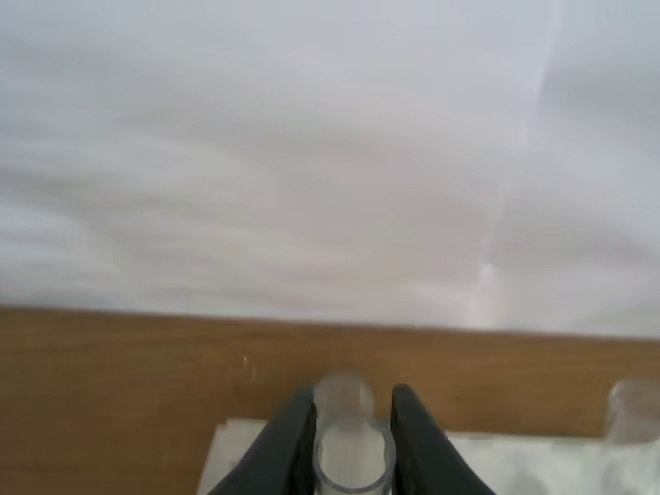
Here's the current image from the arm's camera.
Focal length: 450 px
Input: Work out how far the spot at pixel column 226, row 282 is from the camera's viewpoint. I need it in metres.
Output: 0.309
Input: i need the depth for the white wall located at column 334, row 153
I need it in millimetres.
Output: 249
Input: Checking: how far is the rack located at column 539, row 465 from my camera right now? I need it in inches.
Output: 5.5
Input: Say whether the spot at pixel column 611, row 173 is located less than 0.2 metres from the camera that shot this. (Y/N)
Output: N
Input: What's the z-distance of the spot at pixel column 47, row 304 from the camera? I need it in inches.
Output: 13.1
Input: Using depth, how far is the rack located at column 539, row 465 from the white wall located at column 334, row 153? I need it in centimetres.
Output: 17.6
